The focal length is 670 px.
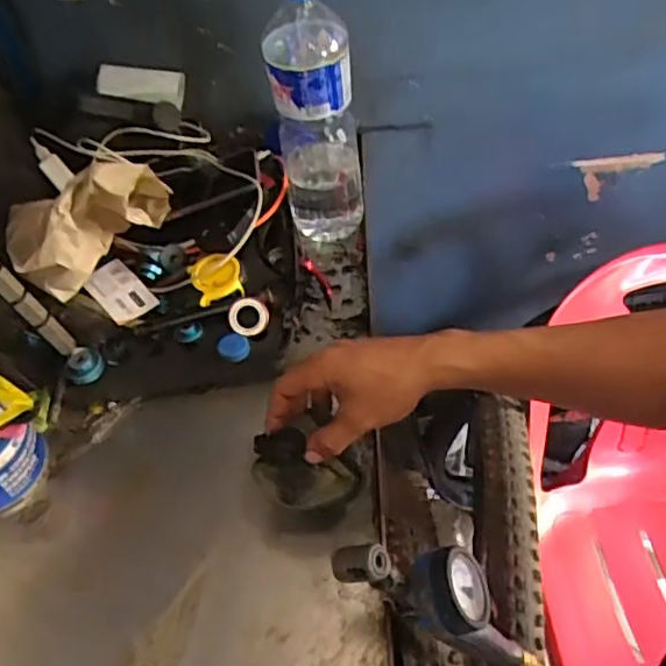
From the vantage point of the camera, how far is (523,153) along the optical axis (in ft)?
3.436

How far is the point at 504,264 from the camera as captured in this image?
117.6cm

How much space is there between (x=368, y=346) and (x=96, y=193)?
0.314 metres

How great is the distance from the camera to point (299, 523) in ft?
2.000

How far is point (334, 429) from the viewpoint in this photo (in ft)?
1.716

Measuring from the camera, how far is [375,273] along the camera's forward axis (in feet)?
3.744

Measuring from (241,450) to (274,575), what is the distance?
0.409 feet

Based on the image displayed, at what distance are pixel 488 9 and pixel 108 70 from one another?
0.458 metres

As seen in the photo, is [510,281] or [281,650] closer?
[281,650]

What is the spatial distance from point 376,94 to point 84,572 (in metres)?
0.662

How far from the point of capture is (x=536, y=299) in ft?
4.048

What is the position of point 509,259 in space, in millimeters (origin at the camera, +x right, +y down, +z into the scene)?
(306, -129, 1169)

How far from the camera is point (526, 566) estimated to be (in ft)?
2.380

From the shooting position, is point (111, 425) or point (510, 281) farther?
point (510, 281)

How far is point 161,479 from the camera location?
0.649m

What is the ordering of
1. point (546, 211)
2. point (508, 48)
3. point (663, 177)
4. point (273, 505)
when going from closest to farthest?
point (273, 505) → point (508, 48) → point (663, 177) → point (546, 211)

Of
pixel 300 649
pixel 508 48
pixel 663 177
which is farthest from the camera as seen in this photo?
pixel 663 177

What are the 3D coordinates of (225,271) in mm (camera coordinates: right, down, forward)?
(-113, -64, 698)

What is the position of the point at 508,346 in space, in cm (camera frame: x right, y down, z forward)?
(13.0, 1.0, 49.9)

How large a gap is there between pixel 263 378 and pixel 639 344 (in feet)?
1.165

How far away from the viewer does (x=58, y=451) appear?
2.194 feet

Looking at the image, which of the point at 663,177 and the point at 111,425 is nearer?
the point at 111,425

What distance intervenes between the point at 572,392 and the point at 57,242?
488 mm
